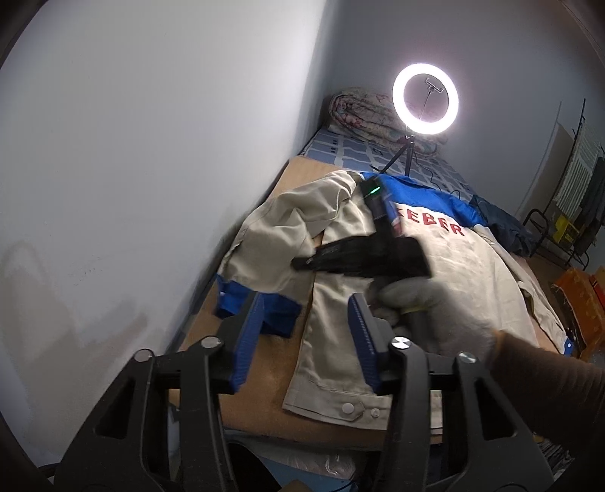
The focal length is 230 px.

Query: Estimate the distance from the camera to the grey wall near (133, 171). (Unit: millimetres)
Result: The camera's distance to the grey wall near (133, 171) comes out to 148 millimetres.
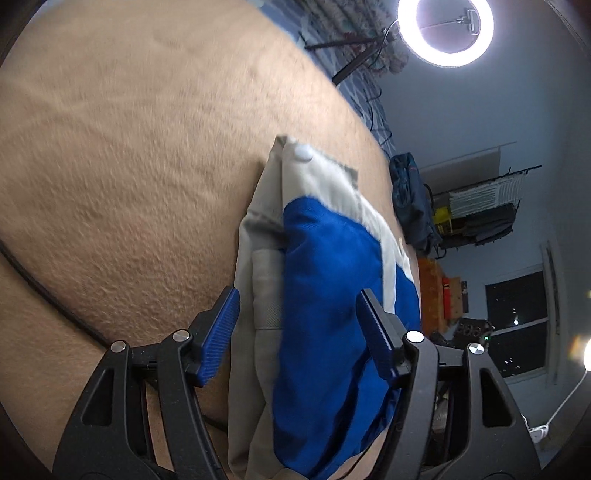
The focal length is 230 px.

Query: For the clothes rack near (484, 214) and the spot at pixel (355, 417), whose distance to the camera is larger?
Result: Depth comparison of the clothes rack near (484, 214) and the spot at pixel (355, 417): the farther is the clothes rack near (484, 214).
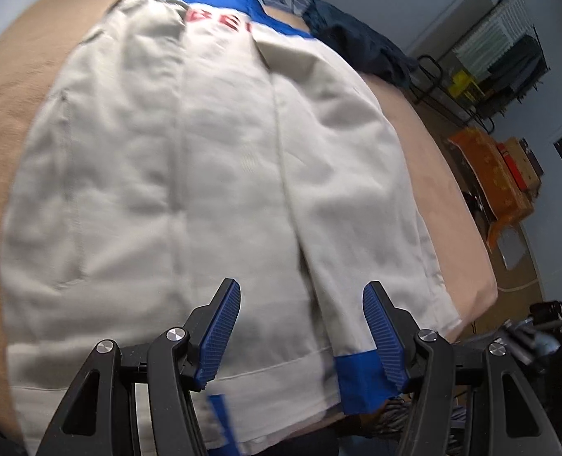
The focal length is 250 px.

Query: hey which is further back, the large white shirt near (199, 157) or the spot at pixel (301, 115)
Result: Seen from the camera, of the large white shirt near (199, 157) and the spot at pixel (301, 115) the further one is the spot at pixel (301, 115).
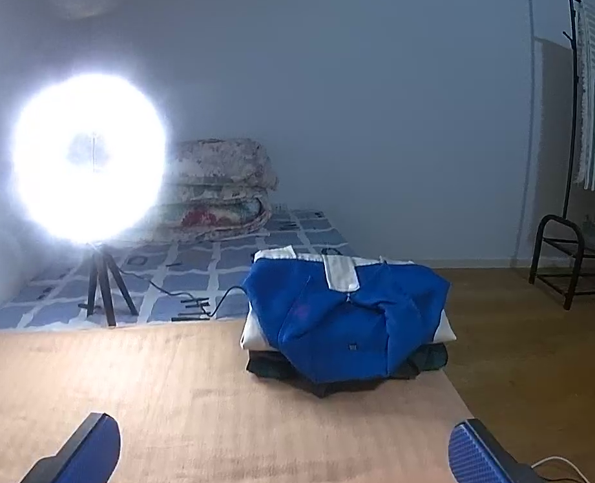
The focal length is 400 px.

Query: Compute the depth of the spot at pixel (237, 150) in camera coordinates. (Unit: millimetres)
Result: The spot at pixel (237, 150) lies at roughly 1270 millimetres from the camera.
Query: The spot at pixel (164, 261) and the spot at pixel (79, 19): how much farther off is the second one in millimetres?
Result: The difference in camera distance, the spot at pixel (79, 19) minus the spot at pixel (164, 261), is 222 millimetres.
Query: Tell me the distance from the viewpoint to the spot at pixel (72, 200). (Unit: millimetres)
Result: Looking through the camera, the spot at pixel (72, 200) is about 716 millimetres away.
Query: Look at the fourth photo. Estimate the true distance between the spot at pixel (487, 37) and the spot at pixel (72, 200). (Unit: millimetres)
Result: The segment joining the spot at pixel (487, 37) and the spot at pixel (72, 200) has a length of 2077 millimetres.
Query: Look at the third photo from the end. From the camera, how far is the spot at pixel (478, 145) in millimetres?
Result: The spot at pixel (478, 145) appears at a camera distance of 1645 millimetres.
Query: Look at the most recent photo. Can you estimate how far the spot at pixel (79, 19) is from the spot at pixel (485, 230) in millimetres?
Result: The direct distance between the spot at pixel (485, 230) and the spot at pixel (79, 19) works out to 2306 millimetres.
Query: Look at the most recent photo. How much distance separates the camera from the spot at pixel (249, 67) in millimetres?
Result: Seen from the camera, the spot at pixel (249, 67) lies at a depth of 1655 millimetres.
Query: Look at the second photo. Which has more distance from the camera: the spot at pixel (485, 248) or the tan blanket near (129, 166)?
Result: Given the tan blanket near (129, 166) and the spot at pixel (485, 248), the farther one from the lens is the spot at pixel (485, 248).
